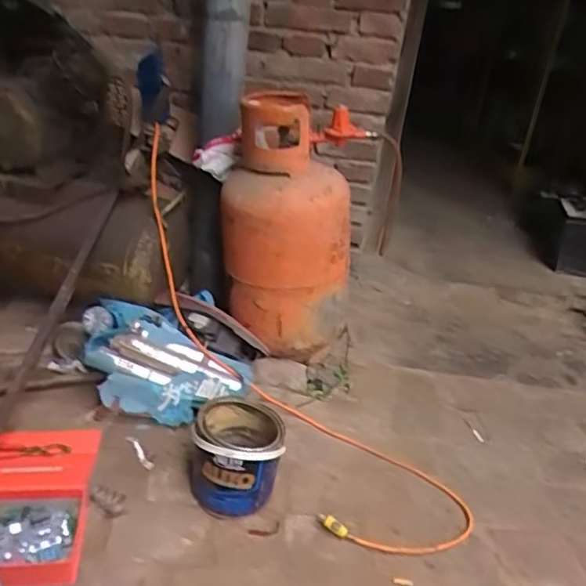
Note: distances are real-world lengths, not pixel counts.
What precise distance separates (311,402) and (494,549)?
0.511 metres

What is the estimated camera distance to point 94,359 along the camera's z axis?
4.088 feet

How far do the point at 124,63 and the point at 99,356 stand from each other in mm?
793

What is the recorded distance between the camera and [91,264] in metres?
1.354

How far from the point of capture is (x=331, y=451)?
1.215 m

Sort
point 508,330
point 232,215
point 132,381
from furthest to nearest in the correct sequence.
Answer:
point 508,330 > point 232,215 > point 132,381

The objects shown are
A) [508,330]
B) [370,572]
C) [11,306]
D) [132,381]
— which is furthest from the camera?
[508,330]

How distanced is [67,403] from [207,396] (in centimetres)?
31.0

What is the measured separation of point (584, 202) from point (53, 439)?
167.3cm

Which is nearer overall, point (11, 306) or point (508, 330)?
point (11, 306)

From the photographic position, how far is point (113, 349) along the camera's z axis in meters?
1.251

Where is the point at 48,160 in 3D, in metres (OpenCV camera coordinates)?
(-0.579, -0.313, 1.367)

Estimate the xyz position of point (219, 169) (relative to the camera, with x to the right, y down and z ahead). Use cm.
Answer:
(-17.8, -30.1, 140.4)

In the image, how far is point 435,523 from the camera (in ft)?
3.512

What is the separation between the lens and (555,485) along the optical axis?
3.910 feet

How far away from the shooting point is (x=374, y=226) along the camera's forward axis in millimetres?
1901

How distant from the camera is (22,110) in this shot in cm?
125.8

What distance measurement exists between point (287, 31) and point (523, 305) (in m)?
1.064

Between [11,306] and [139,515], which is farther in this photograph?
[11,306]

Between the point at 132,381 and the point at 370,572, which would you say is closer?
the point at 370,572

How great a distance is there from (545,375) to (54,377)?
124.5 centimetres

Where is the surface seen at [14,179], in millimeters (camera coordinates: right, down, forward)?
(-639, -260, 1323)

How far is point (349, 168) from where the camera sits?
162.7cm
